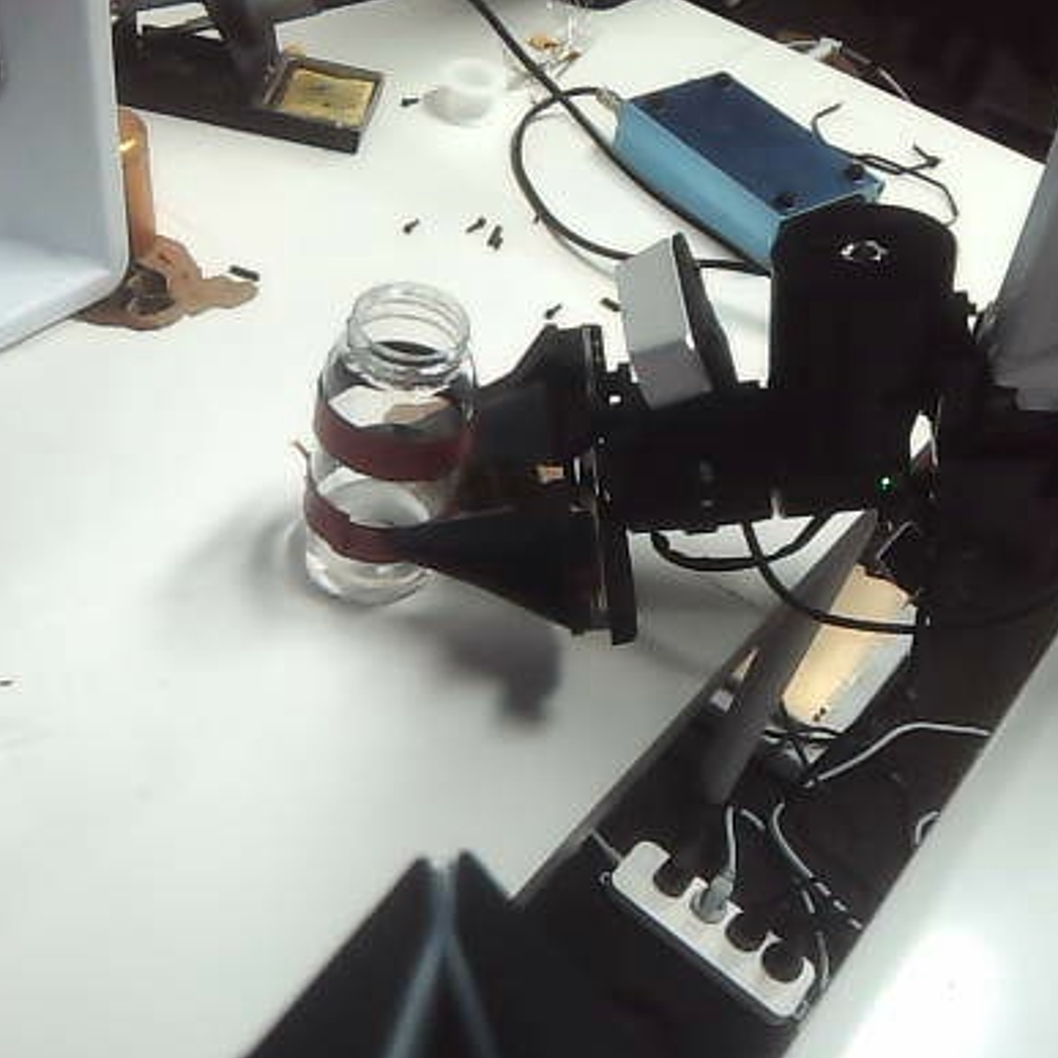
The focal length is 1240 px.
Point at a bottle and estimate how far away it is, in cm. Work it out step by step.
Position in the image: (395, 414)
Opposite edges: (315, 435), (465, 451)
Apparent size = √((465 - 315)² + (451 - 435)²) = 151 px
True size ≈ 5.7 cm
Distance = focal length · true size / apparent size = 1240 · 5.7 / 151 = 46.8 cm
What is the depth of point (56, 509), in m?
0.551
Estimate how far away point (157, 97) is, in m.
0.766
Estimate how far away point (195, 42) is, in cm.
77.6
